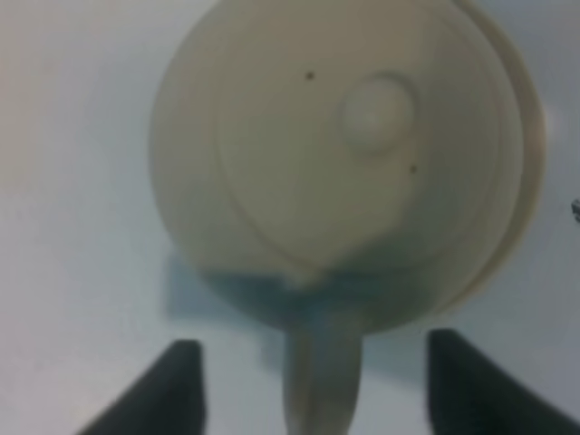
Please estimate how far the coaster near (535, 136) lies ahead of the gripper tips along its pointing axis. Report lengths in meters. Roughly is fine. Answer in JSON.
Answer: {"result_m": 0.07}
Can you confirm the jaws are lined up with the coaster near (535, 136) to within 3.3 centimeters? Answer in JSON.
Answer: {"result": false}
